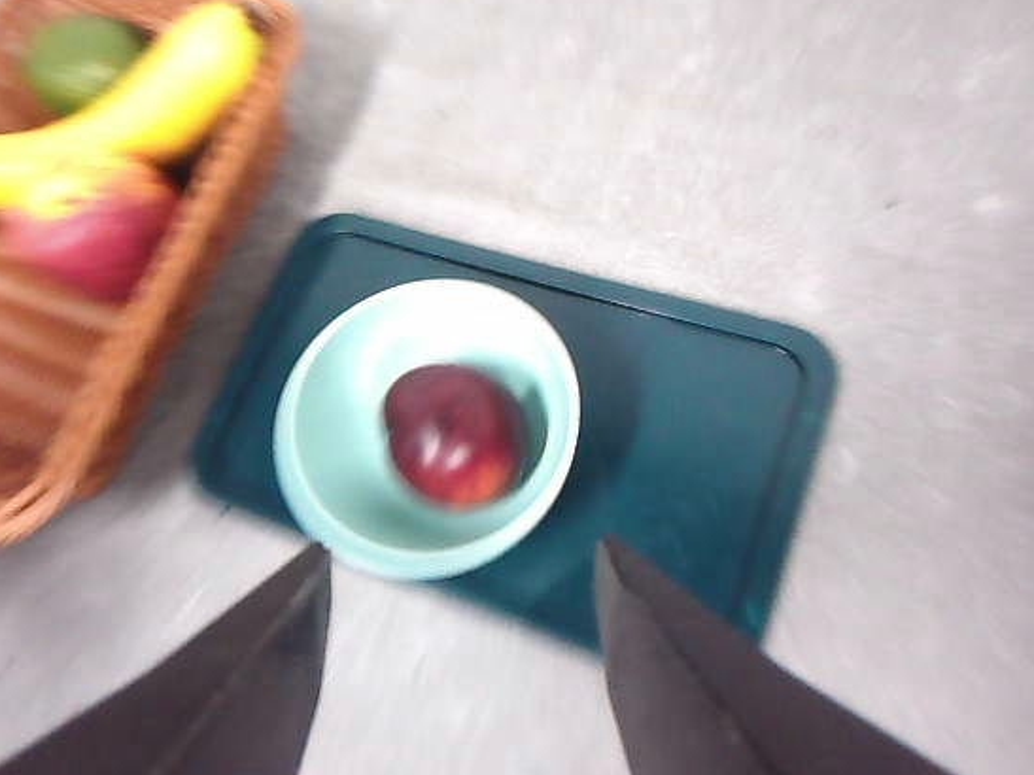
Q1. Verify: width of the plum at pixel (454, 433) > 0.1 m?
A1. No

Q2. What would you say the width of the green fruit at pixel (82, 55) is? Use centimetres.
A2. In reality, the green fruit at pixel (82, 55) is 6 cm wide.

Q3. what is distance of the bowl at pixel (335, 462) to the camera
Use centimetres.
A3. The distance between the lens and the bowl at pixel (335, 462) is 36 cm.

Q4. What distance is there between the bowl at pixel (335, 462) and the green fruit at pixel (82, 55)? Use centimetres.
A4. The distance from the bowl at pixel (335, 462) to the green fruit at pixel (82, 55) is 26 cm.

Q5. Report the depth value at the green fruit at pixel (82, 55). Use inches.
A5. The green fruit at pixel (82, 55) lies at roughly 17 in from the camera.

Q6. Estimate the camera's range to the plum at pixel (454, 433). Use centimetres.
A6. From where the picture was taken, the plum at pixel (454, 433) is about 33 cm away.

